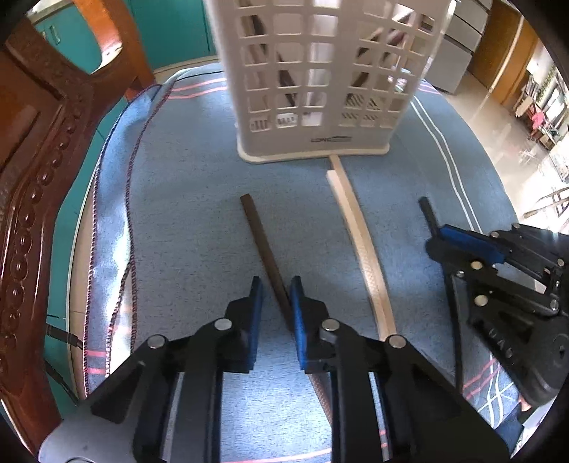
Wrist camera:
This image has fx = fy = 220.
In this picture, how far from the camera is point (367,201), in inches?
About 6.1 in.
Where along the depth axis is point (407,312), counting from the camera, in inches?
About 4.9 in.
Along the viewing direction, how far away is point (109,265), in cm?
About 13.2 cm.
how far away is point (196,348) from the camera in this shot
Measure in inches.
About 2.6 in.
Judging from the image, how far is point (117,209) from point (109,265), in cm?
About 4.8 cm.
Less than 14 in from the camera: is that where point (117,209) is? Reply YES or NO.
YES.
